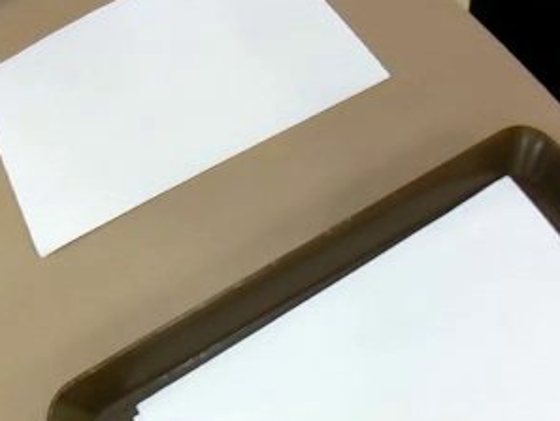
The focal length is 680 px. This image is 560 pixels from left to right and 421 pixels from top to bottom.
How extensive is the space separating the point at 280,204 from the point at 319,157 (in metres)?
0.05

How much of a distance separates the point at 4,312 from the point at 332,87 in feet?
0.98

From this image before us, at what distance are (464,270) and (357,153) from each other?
11.6 centimetres

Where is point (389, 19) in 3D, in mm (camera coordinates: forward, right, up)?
(549, 92, 159)

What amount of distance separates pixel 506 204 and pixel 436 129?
0.08m

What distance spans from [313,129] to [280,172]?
44 millimetres

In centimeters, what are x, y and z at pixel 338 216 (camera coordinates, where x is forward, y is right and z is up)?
(46.9, 4.0, -0.3)

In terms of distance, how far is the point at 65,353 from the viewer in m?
0.44

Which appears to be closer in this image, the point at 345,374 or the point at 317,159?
the point at 345,374

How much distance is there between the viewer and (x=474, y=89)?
20.06 inches

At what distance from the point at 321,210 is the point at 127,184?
0.15m

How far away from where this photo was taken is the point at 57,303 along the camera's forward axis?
1.508ft

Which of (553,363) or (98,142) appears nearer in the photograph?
(553,363)

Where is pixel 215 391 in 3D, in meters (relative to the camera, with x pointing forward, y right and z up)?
(0.412, -0.039, -0.112)

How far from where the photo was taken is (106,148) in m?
0.52

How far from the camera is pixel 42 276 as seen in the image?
470mm

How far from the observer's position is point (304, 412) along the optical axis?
0.40 meters

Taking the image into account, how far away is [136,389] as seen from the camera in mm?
414

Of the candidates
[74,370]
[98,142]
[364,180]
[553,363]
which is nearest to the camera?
[553,363]

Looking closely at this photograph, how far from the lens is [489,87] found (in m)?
0.51

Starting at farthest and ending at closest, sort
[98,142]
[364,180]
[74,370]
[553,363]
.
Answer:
[98,142], [364,180], [74,370], [553,363]

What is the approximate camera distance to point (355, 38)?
0.54 meters
